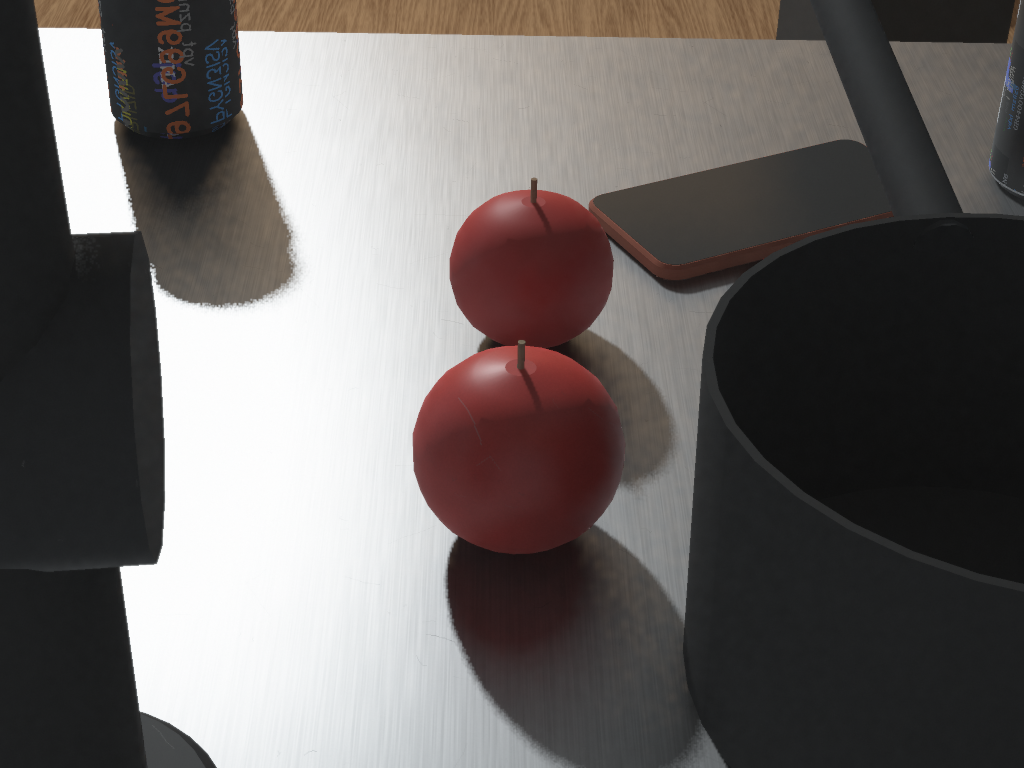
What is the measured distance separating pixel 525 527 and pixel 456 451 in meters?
0.03

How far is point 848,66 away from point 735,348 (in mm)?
160

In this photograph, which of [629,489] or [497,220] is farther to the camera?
[497,220]

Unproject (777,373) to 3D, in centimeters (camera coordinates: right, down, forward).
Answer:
(8.9, -0.4, 58.4)

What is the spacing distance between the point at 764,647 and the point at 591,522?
11.5cm

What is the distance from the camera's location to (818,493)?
63.0 cm

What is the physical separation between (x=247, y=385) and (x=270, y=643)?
0.15 metres

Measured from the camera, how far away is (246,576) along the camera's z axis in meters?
0.60

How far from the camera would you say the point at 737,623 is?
49.8 cm

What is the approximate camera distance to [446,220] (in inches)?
31.91

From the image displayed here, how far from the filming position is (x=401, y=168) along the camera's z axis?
0.85 m

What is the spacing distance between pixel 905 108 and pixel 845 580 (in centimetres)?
23.9

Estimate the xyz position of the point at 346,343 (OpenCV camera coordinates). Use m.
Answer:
(-0.069, -0.017, 0.720)

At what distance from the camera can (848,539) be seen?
442 mm

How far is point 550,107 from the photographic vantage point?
36.07 inches

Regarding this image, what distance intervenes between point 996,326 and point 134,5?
448 millimetres

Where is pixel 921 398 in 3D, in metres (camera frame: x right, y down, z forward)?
(0.146, 0.005, 0.619)

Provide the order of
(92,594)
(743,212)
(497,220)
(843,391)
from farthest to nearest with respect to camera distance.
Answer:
(743,212), (497,220), (843,391), (92,594)

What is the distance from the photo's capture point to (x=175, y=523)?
0.62m

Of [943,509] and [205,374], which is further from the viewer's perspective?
[205,374]

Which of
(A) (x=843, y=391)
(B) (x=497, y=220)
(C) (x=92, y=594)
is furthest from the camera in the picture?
(B) (x=497, y=220)

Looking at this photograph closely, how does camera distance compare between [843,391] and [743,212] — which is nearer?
[843,391]

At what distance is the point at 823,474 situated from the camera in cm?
62.6
